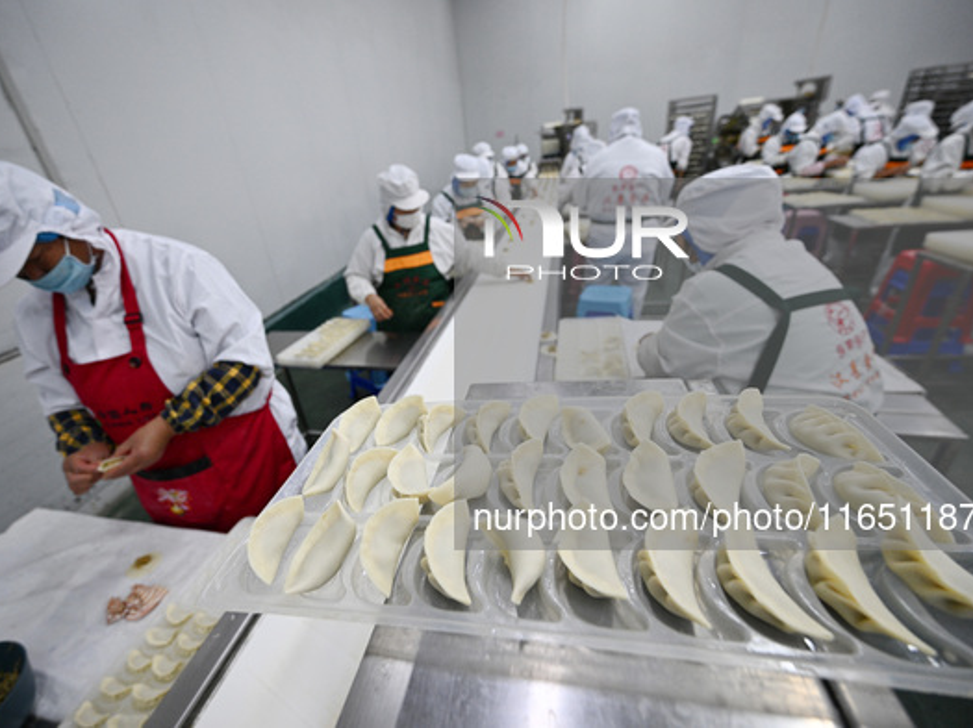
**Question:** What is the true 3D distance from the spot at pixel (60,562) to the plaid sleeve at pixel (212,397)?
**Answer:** 40.8 cm

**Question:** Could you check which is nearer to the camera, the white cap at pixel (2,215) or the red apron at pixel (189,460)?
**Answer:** the white cap

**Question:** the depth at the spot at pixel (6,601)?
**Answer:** 86.6 cm

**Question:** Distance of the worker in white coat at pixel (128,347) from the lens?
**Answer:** 93.2 cm

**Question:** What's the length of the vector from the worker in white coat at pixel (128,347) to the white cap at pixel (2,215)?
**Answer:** 27.0 cm

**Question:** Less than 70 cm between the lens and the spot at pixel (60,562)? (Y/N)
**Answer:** N

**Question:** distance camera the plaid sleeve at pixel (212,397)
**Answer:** 93.8 cm

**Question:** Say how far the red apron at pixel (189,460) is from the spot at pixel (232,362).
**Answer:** 24.2 cm

